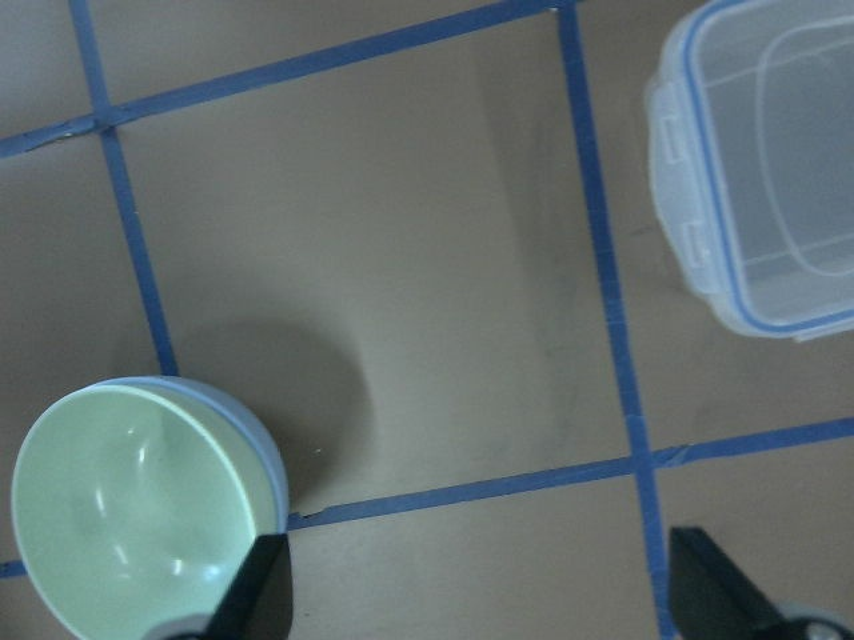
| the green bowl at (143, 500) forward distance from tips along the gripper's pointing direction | 0.183 m |
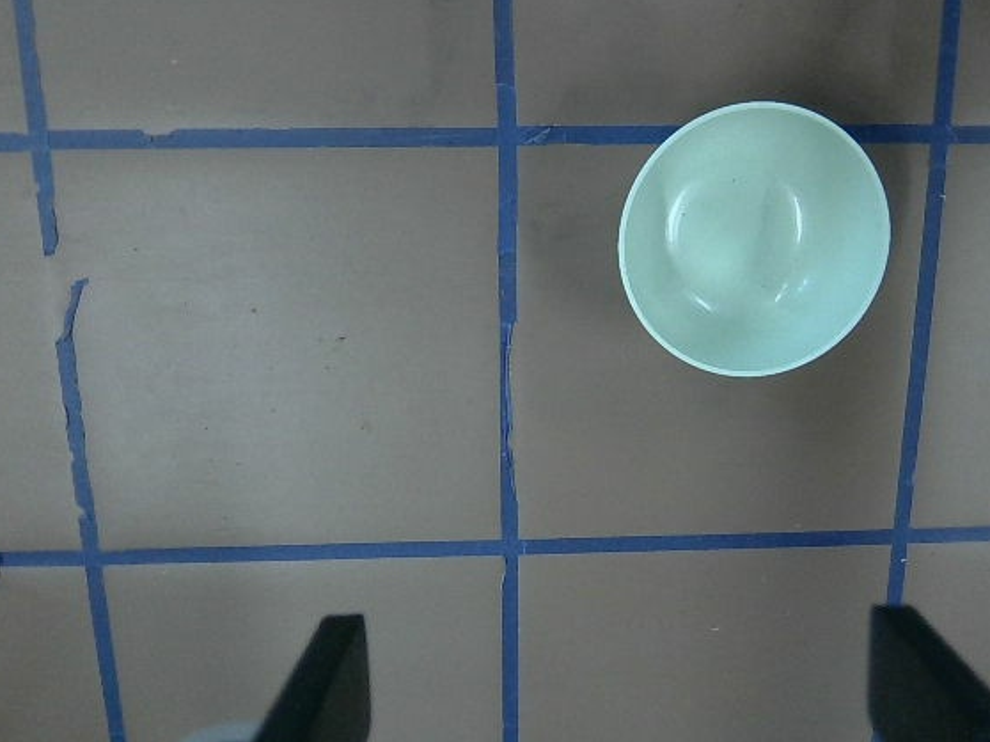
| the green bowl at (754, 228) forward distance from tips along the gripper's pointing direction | 0.308 m |
